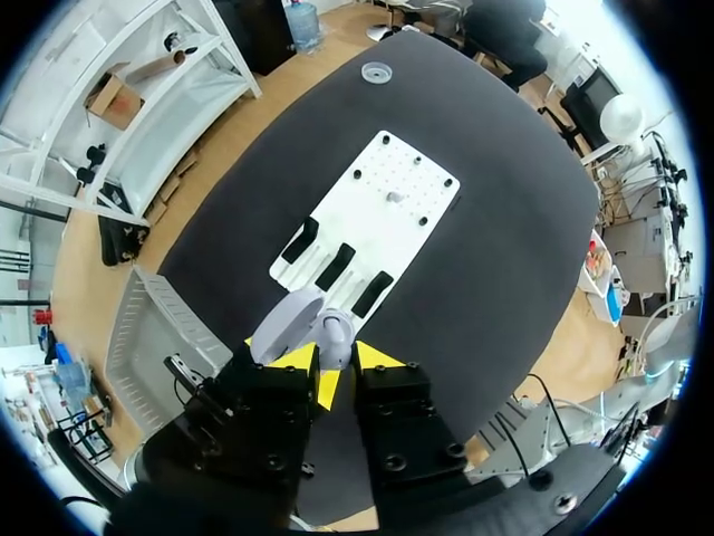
- How far does the point at (379, 284) lie from the point of view of this shot? In metres, please. A rough figure will do. Tell me briefly.
- Approximately 0.30 meters.
- How far is the point at (277, 162) from me, looking through this camera? In metres, please. A rough figure will do. Tell me briefly.
- That's 0.36 meters.
- Assess if the point at (220, 106) is at a larger distance from the camera than the point at (370, 88). Write 1 for yes and 0 for no.
- 1
- Okay, how far behind the point at (336, 353) does the point at (169, 276) sit? In metres, please. A rough figure will do. Tell me briefly.
- Roughly 0.25 meters farther from the camera.
- How far off is the point at (262, 204) from whoever took this picture? In metres, please. A rough figure will do. Tell me briefly.
- Maybe 0.36 meters.
- The point at (336, 353) from the point at (262, 204), distance? In metres, please. A rough figure will do. Tell me briefly.
- Roughly 0.31 meters.
